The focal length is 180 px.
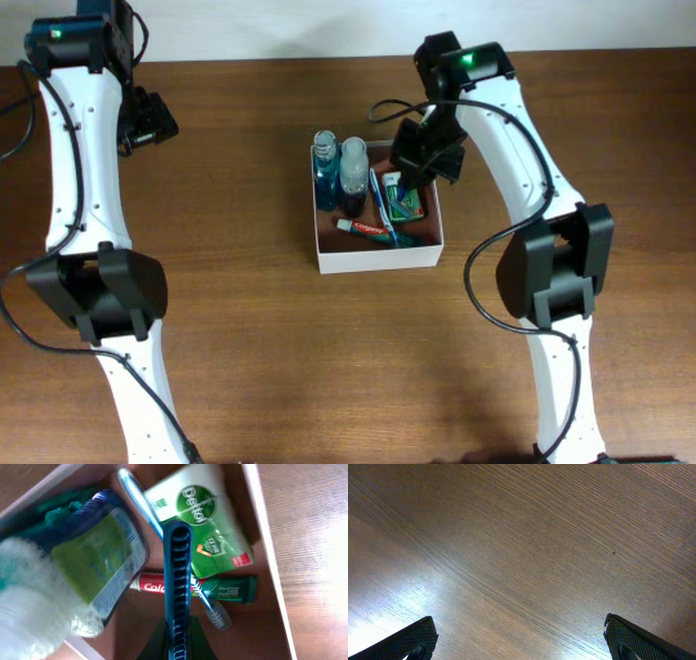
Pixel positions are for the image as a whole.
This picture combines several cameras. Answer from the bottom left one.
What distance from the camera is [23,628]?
0.08m

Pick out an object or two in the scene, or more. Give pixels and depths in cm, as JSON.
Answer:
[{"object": "toothpaste tube", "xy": [218, 590], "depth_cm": 18.2}, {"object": "green packet", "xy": [204, 518], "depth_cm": 12.5}]

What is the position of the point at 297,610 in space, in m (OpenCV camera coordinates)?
(0.133, 0.052, 0.185)

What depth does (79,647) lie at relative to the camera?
183 mm

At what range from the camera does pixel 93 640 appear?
197 millimetres

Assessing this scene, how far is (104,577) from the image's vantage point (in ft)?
0.40

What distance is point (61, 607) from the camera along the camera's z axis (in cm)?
9.6

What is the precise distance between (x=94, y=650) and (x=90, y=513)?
0.501ft

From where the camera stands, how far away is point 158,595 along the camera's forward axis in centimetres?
22.9

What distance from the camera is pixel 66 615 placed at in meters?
0.10

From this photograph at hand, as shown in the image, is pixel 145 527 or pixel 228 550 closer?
pixel 228 550

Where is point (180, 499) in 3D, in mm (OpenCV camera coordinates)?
(6, -42, 120)

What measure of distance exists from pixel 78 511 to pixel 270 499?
142 millimetres

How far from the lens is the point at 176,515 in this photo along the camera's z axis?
12.7 cm

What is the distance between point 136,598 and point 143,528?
0.11 metres

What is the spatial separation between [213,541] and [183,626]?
76 millimetres

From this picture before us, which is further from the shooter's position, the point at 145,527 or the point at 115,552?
the point at 145,527

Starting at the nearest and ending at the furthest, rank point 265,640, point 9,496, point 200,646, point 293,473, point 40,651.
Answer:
point 200,646
point 40,651
point 293,473
point 265,640
point 9,496
